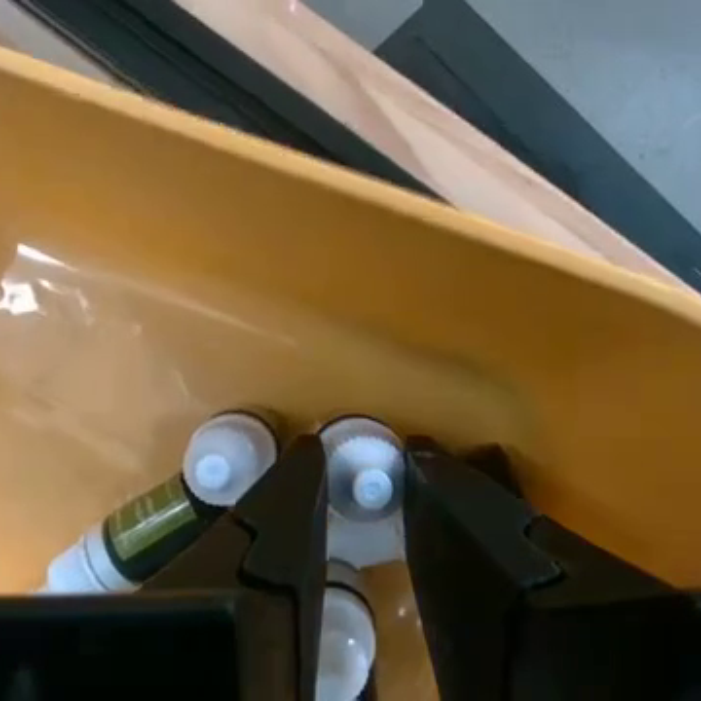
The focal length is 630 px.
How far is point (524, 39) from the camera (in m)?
0.992
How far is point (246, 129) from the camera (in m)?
0.147
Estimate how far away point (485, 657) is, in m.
0.067
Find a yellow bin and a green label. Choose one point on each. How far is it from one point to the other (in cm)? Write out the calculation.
Yellow bin: at (10, 269), depth ~ 15.8 cm
Green label: at (152, 516), depth ~ 13.9 cm
Offset across the image ~ 7.0 cm
Depth offset = 15.8 - 13.9 = 1.9 cm
Distance = sqrt(offset across the image**2 + depth offset**2) = sqrt(7.0**2 + 1.9**2) = 7.3 cm
